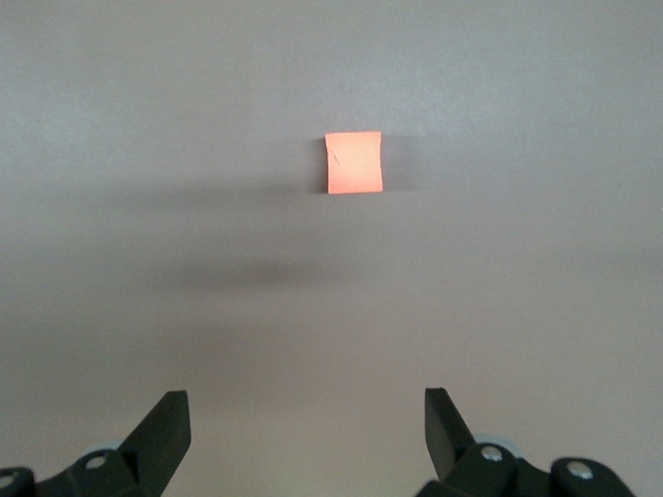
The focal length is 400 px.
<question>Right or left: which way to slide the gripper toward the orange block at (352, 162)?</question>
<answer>right</answer>
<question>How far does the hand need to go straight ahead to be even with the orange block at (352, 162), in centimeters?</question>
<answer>29</answer>
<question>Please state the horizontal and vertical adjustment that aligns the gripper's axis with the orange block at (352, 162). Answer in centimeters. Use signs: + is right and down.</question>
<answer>[3, -12]</answer>
